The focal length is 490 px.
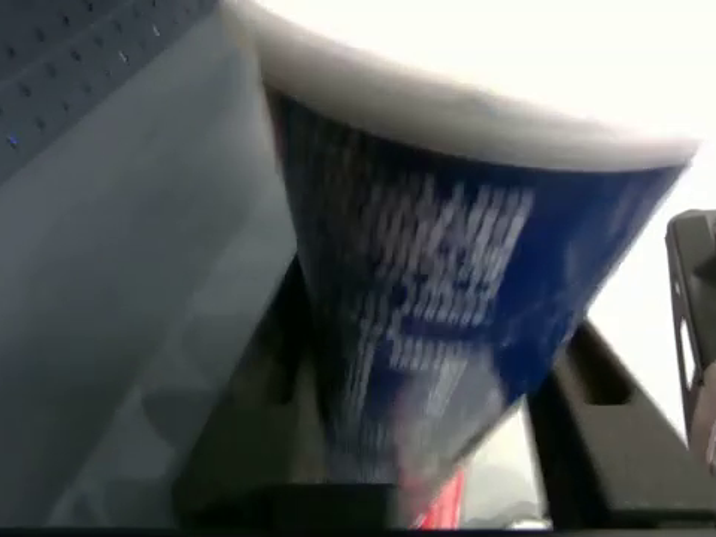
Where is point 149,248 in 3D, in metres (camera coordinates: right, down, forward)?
(-0.126, -0.012, 0.302)

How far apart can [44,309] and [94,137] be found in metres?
0.152

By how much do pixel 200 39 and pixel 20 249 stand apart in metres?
0.278

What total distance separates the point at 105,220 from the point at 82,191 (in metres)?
0.032

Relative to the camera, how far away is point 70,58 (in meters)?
0.370

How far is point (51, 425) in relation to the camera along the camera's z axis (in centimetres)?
22.5

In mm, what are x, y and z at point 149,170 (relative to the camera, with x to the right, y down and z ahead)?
(-143, -67, 342)

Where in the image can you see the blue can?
[442,284]

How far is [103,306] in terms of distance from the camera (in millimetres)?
272

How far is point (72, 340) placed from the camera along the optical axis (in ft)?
0.837

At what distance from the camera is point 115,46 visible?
409 mm

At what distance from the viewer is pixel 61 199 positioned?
1.042 feet

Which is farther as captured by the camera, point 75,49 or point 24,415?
point 75,49

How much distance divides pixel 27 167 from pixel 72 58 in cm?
9.6

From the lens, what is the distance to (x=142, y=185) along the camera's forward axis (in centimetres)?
33.2

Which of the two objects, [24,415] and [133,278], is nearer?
[24,415]

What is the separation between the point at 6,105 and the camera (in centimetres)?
32.6
